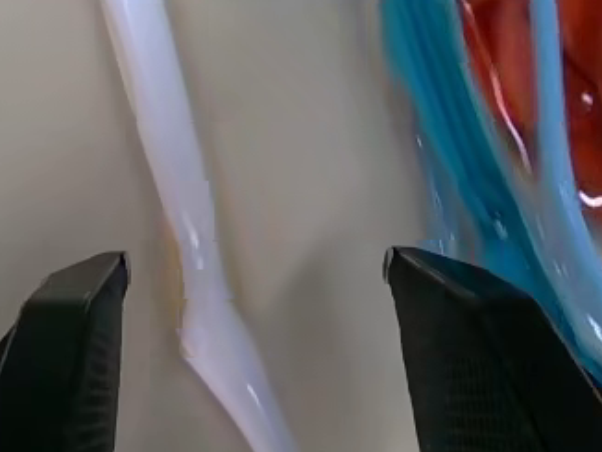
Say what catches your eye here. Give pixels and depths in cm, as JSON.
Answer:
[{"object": "white toothbrush", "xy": [150, 65], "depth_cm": 10.5}]

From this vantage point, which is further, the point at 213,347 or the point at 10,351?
the point at 213,347

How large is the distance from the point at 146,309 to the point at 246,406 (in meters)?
0.020

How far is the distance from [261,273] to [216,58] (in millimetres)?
34

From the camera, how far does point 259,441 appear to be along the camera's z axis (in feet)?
0.352

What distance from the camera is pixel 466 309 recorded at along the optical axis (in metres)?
0.078

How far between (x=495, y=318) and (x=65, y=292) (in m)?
0.045

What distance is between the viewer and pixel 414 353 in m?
0.095

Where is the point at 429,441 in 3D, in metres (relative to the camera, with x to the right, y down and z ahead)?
(0.015, 0.025, 0.089)

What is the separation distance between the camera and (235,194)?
0.371 feet

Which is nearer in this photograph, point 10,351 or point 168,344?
point 10,351

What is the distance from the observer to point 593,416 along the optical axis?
0.066 m

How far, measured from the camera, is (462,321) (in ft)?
0.258

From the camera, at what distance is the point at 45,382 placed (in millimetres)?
66

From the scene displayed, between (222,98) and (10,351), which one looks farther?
(222,98)

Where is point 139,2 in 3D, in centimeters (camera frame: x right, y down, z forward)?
(-2.4, -3.3, 10.4)

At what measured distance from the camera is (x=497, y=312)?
77 mm

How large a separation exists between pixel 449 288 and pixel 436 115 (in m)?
0.040
